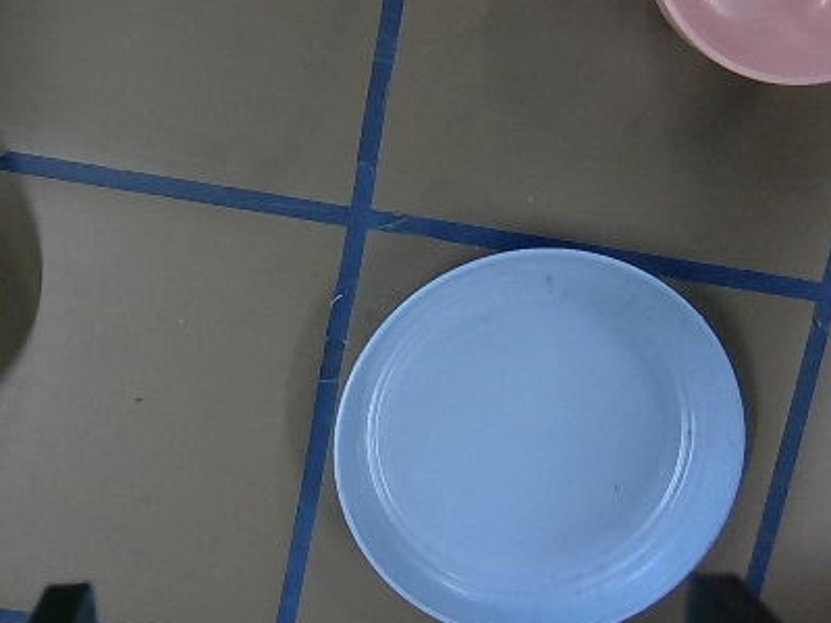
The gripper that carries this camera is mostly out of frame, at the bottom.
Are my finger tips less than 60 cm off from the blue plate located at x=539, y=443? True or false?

true

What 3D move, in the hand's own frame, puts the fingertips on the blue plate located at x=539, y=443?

right by 10.2 cm / down by 7.6 cm / forward by 32.9 cm

